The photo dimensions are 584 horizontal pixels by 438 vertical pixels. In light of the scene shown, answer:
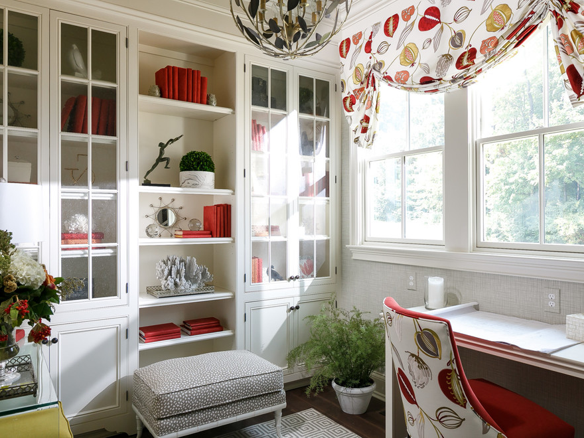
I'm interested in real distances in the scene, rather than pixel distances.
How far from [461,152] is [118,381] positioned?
2481mm

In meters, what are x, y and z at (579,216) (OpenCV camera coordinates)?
(1.42, -0.01, 2.16)

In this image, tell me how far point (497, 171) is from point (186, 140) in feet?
7.02

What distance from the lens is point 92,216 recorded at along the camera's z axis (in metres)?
2.63

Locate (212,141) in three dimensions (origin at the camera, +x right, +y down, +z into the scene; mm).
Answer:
(-618, -599, 3436)

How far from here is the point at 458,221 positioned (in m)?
2.62

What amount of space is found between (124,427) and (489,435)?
2142 mm

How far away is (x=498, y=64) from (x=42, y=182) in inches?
100

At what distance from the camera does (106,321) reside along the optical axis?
2659mm

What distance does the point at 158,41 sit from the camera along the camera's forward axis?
3.01m

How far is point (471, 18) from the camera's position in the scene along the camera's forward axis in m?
2.32

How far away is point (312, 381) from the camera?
115 inches

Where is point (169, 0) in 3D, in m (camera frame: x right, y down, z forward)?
(-0.77, -1.37, 2.78)

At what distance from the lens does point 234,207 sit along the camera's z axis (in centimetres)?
312

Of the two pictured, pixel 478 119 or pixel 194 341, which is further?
pixel 194 341

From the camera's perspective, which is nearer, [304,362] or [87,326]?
[87,326]

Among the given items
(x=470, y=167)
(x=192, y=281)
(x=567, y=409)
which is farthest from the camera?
(x=192, y=281)

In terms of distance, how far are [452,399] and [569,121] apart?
153 cm

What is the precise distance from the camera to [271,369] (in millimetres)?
2605

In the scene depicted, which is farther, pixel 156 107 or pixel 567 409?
pixel 156 107

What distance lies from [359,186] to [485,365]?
1569mm

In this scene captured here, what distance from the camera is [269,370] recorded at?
2.58 m

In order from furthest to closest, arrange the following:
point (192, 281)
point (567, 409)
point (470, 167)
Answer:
point (192, 281) > point (470, 167) > point (567, 409)
